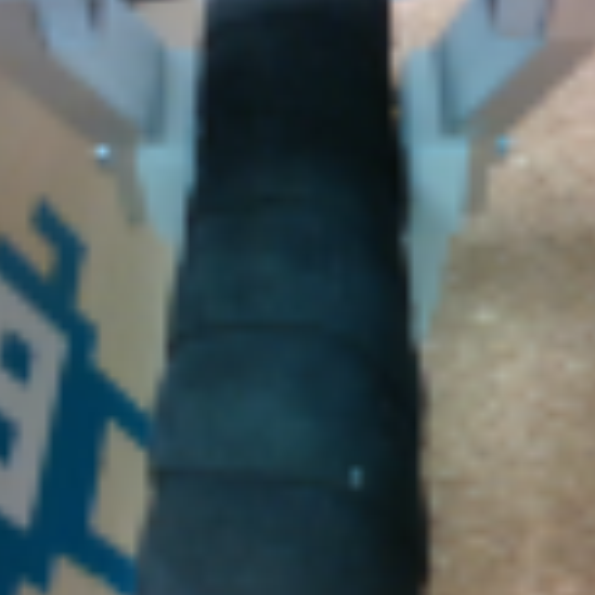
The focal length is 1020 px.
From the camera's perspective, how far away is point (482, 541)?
255 mm

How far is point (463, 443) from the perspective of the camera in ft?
0.897

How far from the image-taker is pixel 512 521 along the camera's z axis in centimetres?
25.5

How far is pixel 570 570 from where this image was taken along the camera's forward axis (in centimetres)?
24.2

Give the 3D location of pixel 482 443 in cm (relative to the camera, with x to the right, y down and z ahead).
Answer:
(4.9, 3.9, 27.1)

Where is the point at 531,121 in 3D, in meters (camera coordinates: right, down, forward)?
(0.076, -0.057, 0.332)

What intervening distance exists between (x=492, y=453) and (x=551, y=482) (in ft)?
0.059

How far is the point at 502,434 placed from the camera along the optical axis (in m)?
0.270

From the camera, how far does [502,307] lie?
294mm

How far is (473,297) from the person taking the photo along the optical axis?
300 millimetres

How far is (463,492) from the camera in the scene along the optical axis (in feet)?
0.869

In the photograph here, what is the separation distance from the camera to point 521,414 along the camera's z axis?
27.1cm

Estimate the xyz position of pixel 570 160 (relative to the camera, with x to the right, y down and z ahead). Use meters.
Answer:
(0.084, -0.042, 0.315)
